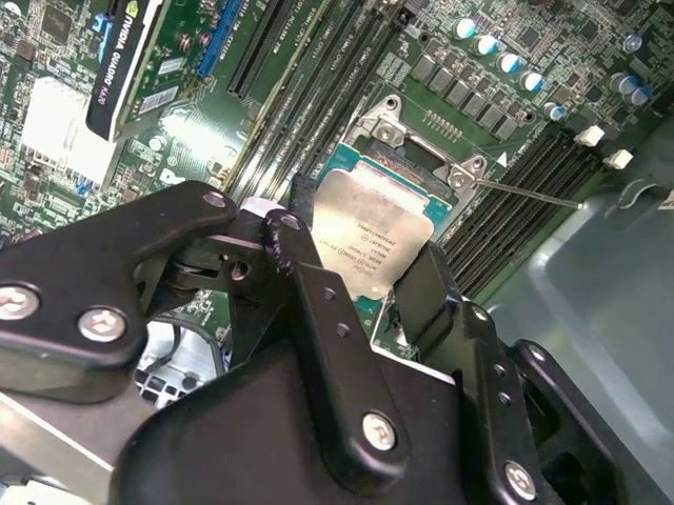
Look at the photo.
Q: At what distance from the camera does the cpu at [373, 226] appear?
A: Around 14.2 centimetres
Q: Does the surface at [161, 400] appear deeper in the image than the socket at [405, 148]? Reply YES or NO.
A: YES
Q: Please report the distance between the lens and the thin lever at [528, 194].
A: Around 19.4 centimetres
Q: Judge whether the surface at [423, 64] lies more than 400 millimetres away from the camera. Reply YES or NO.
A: NO
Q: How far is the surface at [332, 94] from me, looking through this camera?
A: Around 20.5 centimetres
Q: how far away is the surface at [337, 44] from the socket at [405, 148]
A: Around 6.1 centimetres
